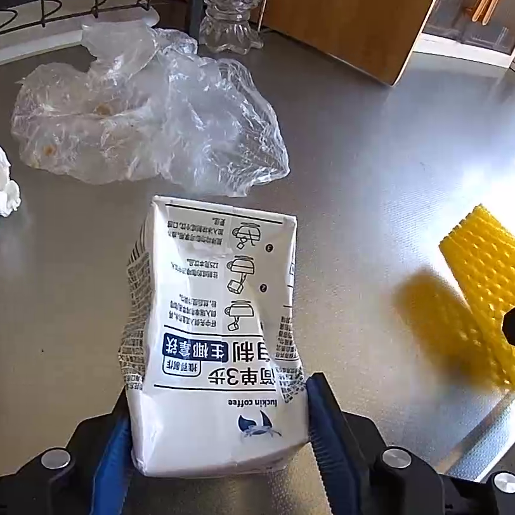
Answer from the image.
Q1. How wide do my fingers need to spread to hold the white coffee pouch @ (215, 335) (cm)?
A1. Roughly 5.1 centimetres

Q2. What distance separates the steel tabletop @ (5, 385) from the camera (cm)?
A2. Roughly 12.7 centimetres

